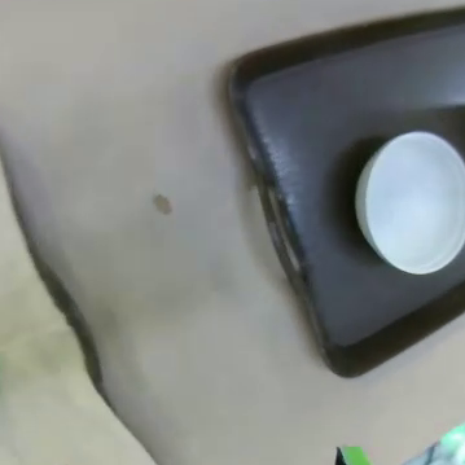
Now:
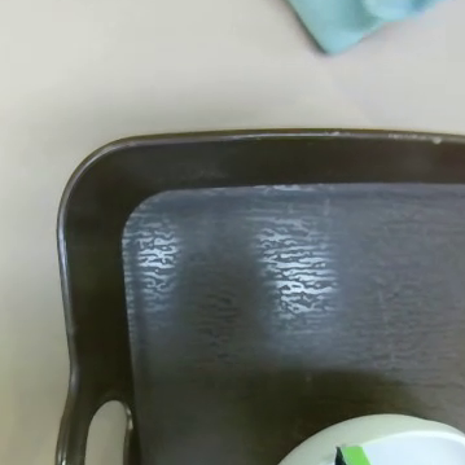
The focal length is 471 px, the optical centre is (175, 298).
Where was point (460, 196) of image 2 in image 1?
[381, 50]
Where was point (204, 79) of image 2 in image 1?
[254, 26]
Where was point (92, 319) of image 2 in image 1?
[253, 141]
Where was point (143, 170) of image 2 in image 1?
[253, 68]
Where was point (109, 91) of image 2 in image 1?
[214, 40]
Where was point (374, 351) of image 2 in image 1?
[372, 130]
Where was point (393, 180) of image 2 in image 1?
[350, 51]
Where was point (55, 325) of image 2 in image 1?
[225, 160]
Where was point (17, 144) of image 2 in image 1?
[177, 75]
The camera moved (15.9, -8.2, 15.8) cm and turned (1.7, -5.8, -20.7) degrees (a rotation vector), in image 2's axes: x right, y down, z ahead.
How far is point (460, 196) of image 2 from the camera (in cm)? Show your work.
Same point in image 1: (381, 50)
Lens distortion: too large to triangulate
Depth ≈ 17.8 cm
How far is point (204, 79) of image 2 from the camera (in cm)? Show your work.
Same point in image 1: (254, 26)
Lens distortion: too large to triangulate
Depth ≈ 17.3 cm
